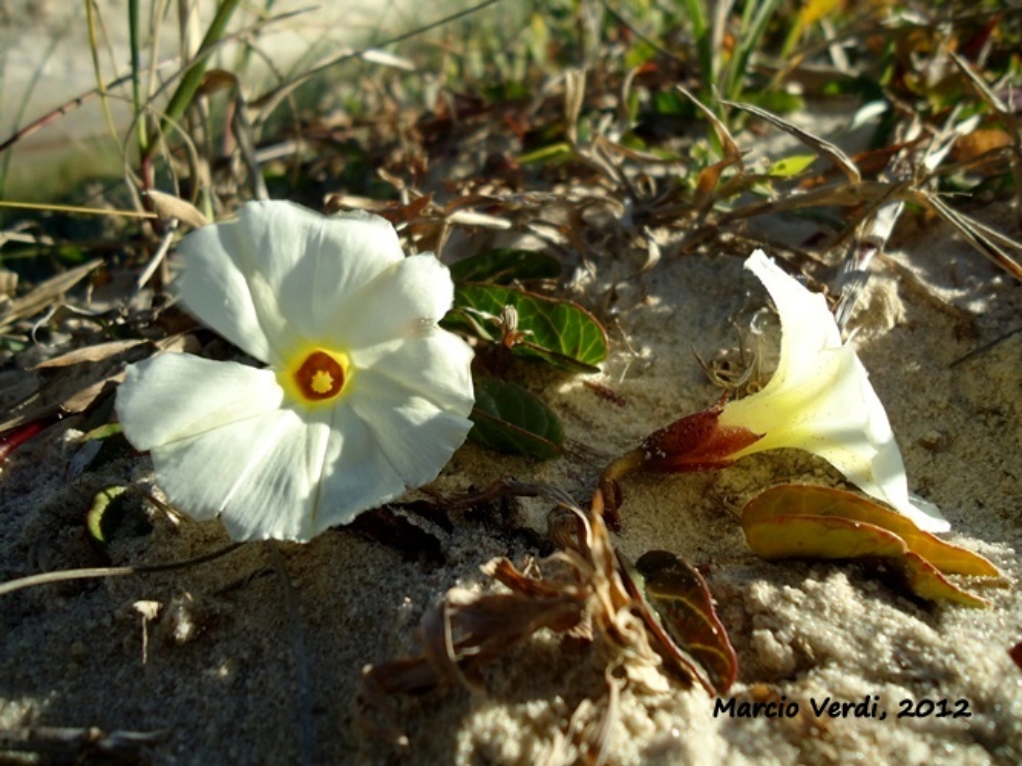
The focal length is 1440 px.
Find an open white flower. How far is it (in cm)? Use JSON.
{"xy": [316, 377], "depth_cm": 18.5}
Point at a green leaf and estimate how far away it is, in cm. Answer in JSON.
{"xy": [532, 325], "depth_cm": 21.4}
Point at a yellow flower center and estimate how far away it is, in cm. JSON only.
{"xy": [316, 376], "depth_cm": 18.5}
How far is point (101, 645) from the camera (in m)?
0.179
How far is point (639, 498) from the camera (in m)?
0.198
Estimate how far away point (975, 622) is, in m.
0.175
